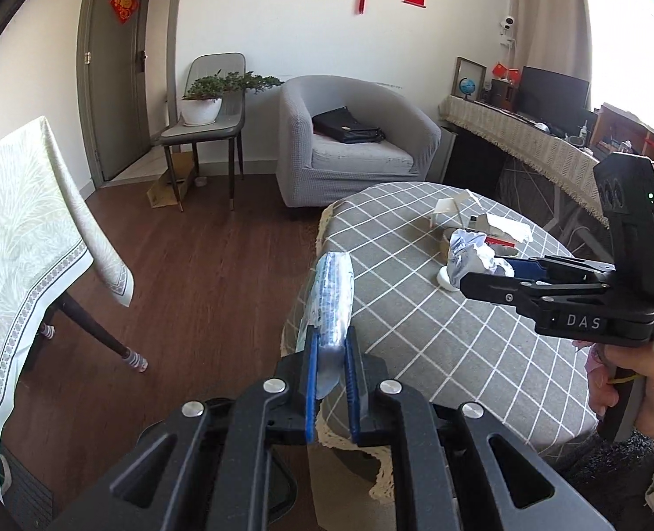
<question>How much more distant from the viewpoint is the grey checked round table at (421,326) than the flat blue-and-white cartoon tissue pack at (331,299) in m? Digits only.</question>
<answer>0.099</answer>
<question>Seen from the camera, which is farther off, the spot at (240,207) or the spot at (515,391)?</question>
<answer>spot at (240,207)</answer>
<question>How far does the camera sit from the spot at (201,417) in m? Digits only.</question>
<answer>0.062</answer>
